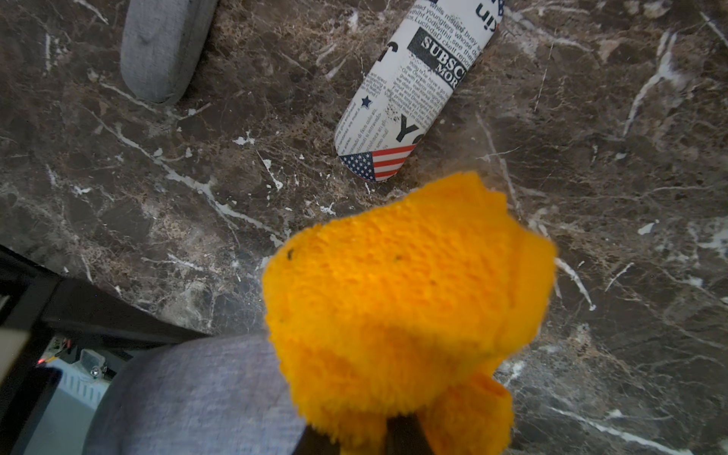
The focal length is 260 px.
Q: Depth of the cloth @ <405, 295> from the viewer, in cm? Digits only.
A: 6.3
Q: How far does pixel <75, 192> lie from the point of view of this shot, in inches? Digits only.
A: 12.0
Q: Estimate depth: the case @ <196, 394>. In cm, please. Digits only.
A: 12.1
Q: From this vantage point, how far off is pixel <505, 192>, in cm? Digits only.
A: 21.0
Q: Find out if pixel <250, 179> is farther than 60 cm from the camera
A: no
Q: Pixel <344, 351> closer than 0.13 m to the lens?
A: yes
